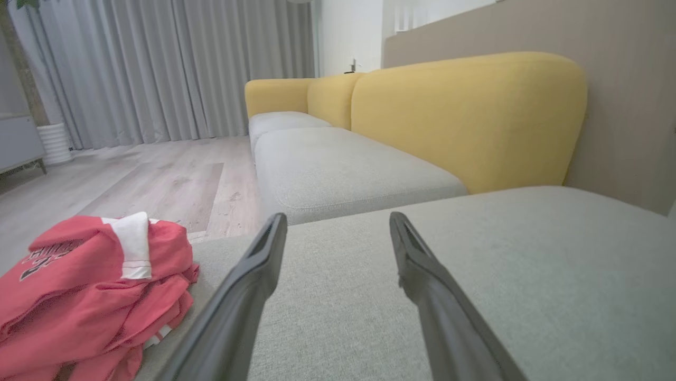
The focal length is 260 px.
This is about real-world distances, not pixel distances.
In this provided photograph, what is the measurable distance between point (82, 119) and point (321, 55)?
2883 mm

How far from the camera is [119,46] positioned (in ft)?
8.95

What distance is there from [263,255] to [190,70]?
12.449 feet

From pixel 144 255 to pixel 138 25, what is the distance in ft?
12.45

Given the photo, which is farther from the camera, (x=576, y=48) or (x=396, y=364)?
(x=576, y=48)

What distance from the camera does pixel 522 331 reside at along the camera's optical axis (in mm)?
233

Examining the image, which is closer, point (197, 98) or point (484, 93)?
point (484, 93)

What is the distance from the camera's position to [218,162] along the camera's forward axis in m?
2.23

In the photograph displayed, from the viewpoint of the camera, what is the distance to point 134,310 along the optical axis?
21.0 centimetres

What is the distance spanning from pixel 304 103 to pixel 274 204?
2299 millimetres

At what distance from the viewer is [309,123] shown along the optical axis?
6.009ft

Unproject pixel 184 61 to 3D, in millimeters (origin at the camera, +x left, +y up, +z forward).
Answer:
(1832, 1674, 2977)

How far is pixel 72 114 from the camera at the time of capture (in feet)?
9.12

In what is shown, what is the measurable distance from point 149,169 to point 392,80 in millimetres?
2060

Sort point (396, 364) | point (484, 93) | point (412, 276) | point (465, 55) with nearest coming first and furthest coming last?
1. point (412, 276)
2. point (396, 364)
3. point (484, 93)
4. point (465, 55)

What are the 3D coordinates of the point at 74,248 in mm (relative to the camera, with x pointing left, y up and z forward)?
(232, -40, 214)

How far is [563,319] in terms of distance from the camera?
24.2cm

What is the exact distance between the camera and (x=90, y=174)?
2.02 m

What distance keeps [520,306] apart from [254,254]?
0.29m

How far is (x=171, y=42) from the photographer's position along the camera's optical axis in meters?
2.86

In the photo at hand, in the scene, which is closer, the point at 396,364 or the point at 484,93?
the point at 396,364

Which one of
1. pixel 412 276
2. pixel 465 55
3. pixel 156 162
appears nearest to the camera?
pixel 412 276

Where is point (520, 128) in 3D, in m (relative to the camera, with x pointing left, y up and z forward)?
(-0.475, 0.193, 0.663)
